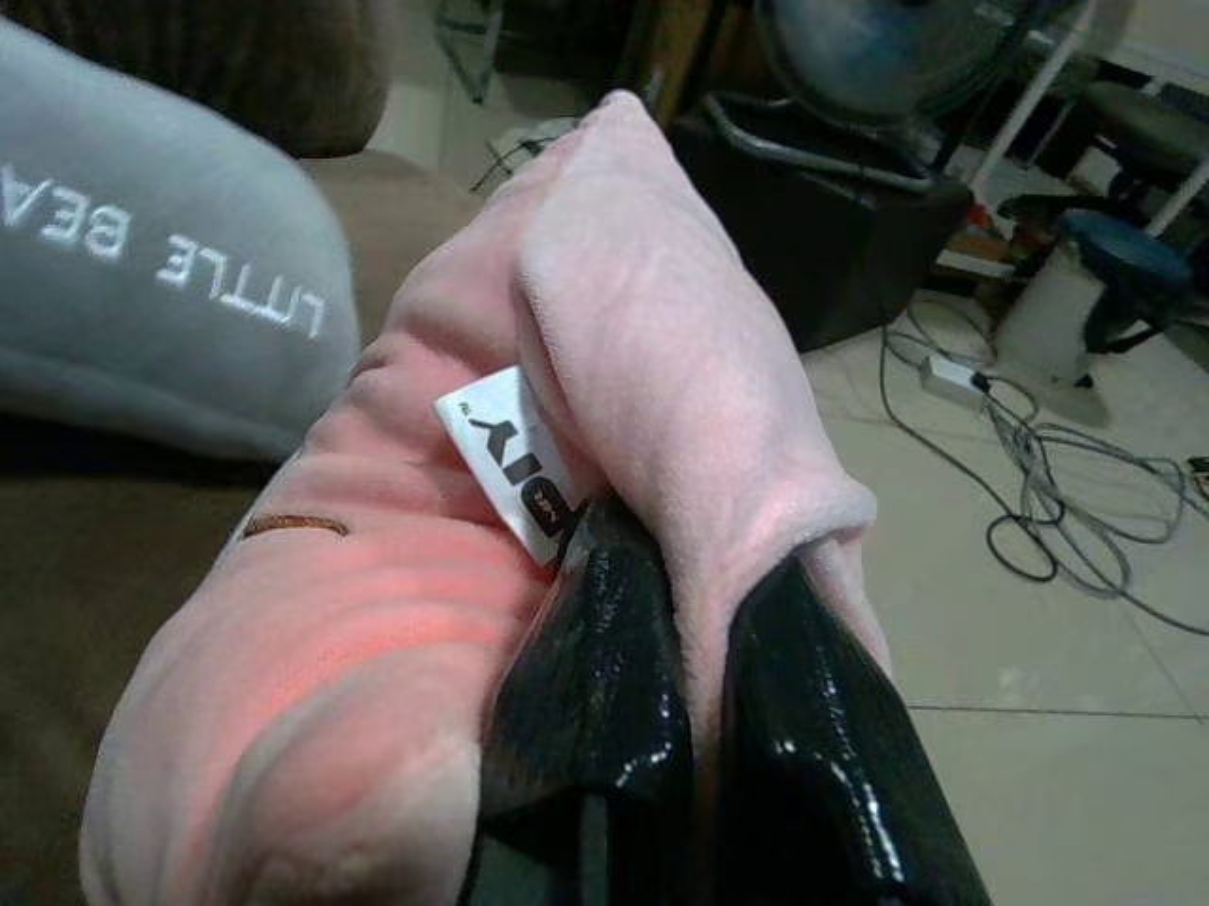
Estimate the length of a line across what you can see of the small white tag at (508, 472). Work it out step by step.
Physical size ≈ 1.1 cm
Edge pixels: (483, 486), (555, 449)
Apparent size = sqrt((555 - 483)^2 + (486 - 449)^2) = 81 px
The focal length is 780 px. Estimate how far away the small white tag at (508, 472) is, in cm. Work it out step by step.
Distance from the camera = focal length * physical size / apparent size = 780 * 1.1 / 81 = 10.6 cm
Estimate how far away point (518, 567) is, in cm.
10.4
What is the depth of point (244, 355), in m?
0.35
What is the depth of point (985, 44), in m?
1.21
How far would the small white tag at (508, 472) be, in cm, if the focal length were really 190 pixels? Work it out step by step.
Distance from the camera = focal length * physical size / apparent size = 190 * 1.1 / 81 = 2.6 cm
